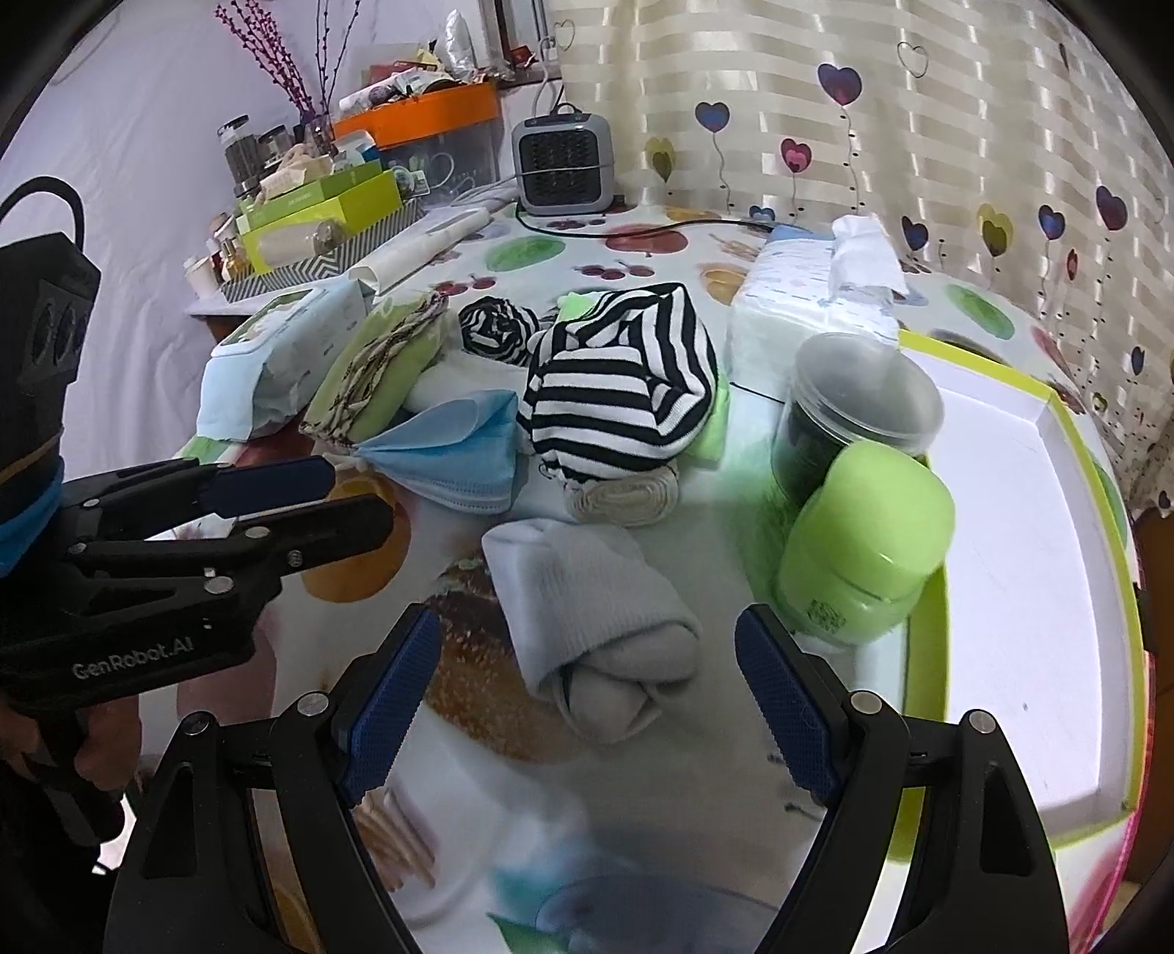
<question>Suppose the picture is drawn on a screen starting at its bottom row. Which shows up first, the tissue pack or the rolled white sock located at <599, 624>?</question>
<answer>the rolled white sock</answer>
<question>If the camera were level and pointing due north, would the tissue pack be toward the east or west?</question>
<answer>east</answer>
<question>Does the rolled white sock located at <599, 624> miss out on being the less distant of it and the tissue pack from the lens?</question>
<answer>no</answer>
<question>Would pulling the rolled white sock located at <599, 624> toward the green-capped bottle located at <858, 550> mean dragging it to the right in the image?</question>
<answer>yes</answer>
<question>If a gradient fades the image to black at its bottom edge, which of the green-capped bottle located at <858, 550> or the tissue pack would be dimmed more?</question>
<answer>the green-capped bottle</answer>
<question>In 'the rolled white sock located at <599, 624> is ___ the camera than the tissue pack', which phrase, closer to or farther from, would make the sentence right?</question>
<answer>closer to</answer>
